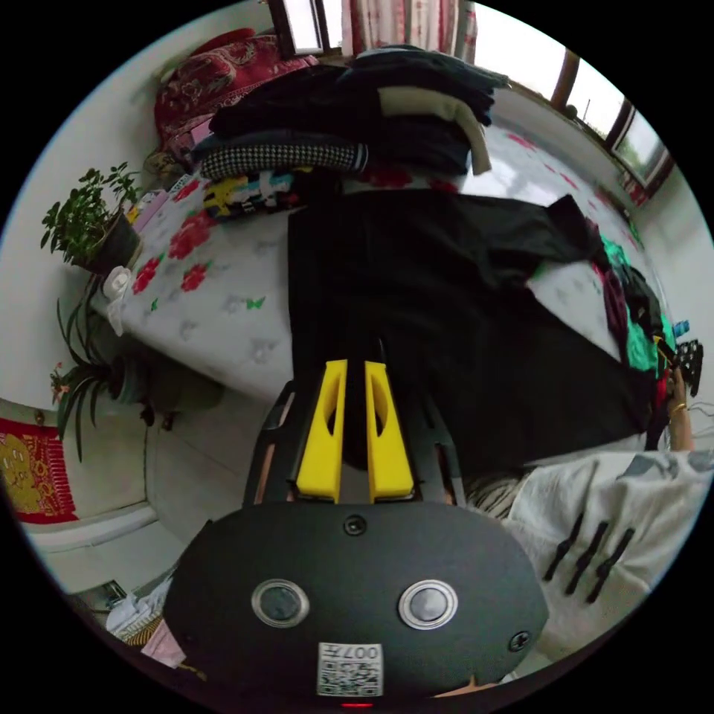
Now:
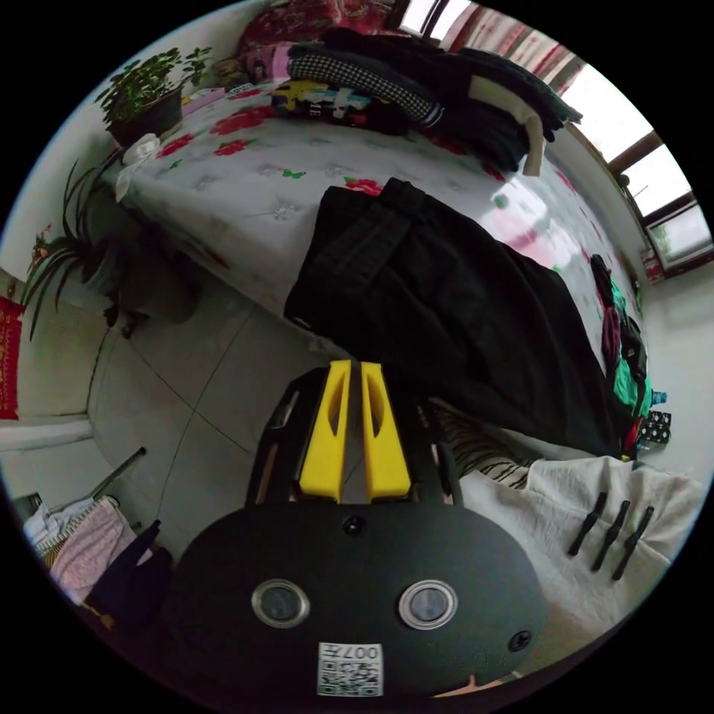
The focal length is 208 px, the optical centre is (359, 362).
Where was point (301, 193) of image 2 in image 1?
[269, 325]
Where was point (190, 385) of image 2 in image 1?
[238, 458]
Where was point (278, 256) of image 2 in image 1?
[273, 395]
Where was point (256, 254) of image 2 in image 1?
[256, 394]
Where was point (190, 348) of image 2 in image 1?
[229, 426]
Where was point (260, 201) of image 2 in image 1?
[239, 346]
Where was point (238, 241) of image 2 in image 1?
[237, 384]
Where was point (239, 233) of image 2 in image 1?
[235, 378]
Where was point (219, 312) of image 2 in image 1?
hidden
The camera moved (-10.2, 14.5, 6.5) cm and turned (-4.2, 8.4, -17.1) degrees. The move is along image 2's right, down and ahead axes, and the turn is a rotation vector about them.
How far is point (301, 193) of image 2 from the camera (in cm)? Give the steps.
Same point in image 1: (269, 325)
Lens distortion: too large to triangulate
Estimated depth ~ 29.5 cm
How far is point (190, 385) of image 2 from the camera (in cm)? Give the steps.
Same point in image 1: (238, 458)
Lens distortion: too large to triangulate
Estimated depth ~ 109.5 cm
